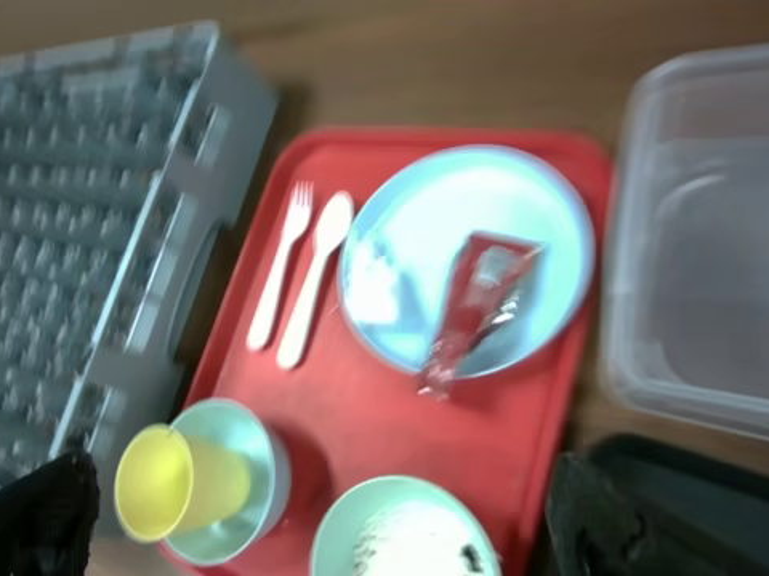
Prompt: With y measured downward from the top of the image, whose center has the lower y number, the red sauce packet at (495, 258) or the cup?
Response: the red sauce packet

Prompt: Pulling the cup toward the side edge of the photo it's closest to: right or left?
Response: left

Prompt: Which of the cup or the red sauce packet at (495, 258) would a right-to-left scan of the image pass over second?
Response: the cup

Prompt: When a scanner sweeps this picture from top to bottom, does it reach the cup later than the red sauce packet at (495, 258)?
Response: yes

